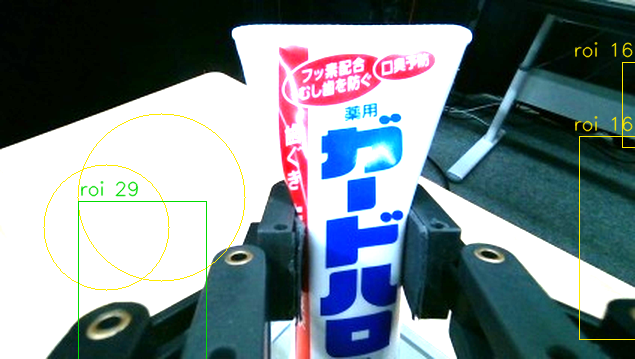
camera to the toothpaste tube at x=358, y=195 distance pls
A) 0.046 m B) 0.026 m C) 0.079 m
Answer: C)
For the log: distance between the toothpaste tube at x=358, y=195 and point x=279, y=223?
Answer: 0.020 m.
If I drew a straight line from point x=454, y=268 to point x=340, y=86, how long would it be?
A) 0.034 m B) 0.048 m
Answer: B)
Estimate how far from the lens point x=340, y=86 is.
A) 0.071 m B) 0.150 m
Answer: A)
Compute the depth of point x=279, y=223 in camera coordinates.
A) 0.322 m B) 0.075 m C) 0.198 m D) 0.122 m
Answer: B)
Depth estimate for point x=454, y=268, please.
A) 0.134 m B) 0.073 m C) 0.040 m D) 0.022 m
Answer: B)
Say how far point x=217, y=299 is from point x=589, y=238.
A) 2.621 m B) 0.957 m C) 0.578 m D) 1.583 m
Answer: D)
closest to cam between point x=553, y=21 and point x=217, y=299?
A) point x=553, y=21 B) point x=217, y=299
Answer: B)
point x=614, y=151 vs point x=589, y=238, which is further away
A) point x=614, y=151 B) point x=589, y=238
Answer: A)
